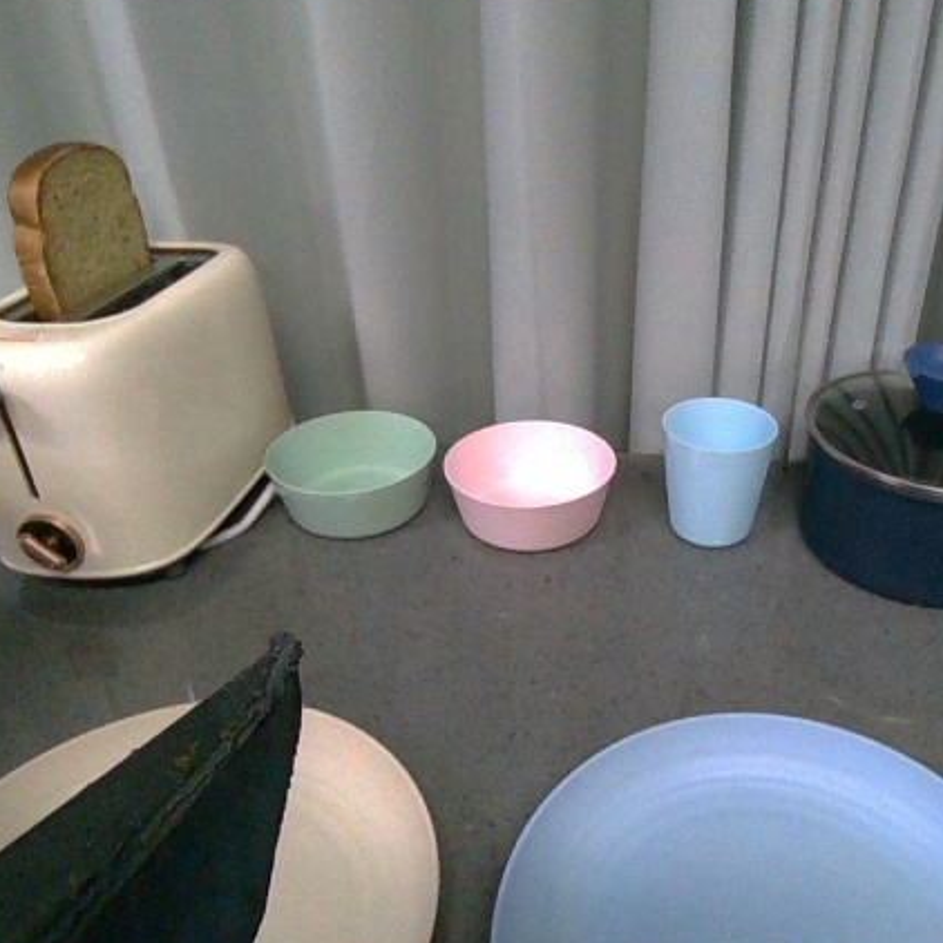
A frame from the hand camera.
If you stood in front of the camera facing into its lens, which hand would be on the side of the light blue plate at 734,856: right or left?
left
Splitting the image down the middle and listing items per half, on which half's list, left or right, does the light blue plate at 734,856 not appear?
left
